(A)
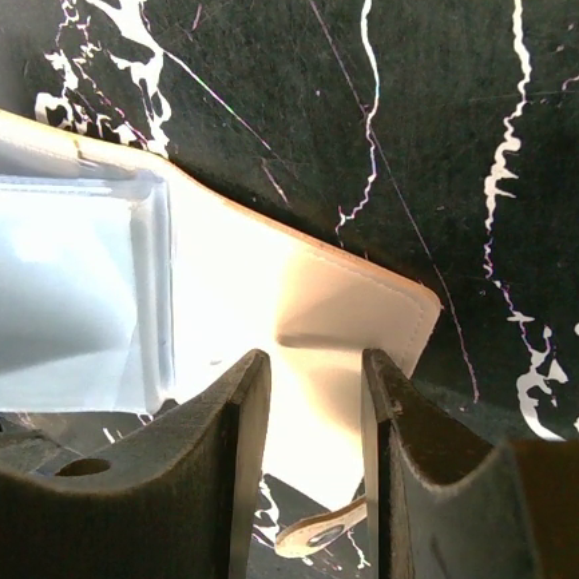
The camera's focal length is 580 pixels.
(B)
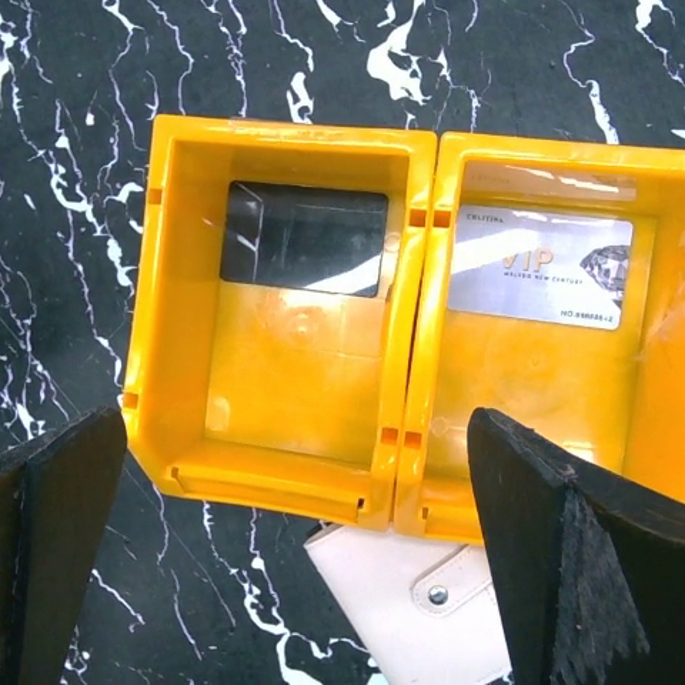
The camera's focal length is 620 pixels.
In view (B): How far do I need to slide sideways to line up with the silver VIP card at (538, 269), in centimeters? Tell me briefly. Looks like 11.8 cm to the right.
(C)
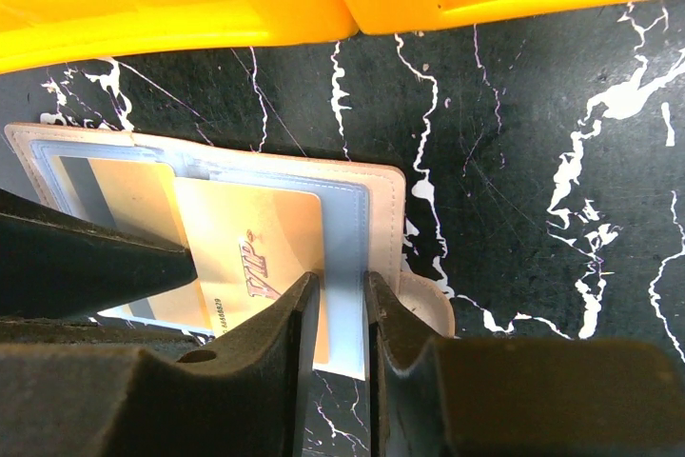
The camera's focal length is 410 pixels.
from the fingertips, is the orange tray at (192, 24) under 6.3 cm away No.
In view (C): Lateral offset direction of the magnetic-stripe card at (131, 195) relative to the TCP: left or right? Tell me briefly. Left for the magnetic-stripe card at (131, 195).
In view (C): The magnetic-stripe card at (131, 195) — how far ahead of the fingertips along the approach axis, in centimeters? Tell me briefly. Approx. 3.3 cm.
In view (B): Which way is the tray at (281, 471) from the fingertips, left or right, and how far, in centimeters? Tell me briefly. It comes to 1.2 cm to the left.
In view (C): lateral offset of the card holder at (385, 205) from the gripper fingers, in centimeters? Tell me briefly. For the card holder at (385, 205): 1.6 cm to the right.
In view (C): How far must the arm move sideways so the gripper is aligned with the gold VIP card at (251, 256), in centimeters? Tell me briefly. 3.3 cm to the left, approximately.
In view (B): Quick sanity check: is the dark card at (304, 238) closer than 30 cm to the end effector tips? Yes.
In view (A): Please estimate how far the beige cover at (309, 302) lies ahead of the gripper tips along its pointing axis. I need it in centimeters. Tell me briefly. I'd say 1.0 cm.
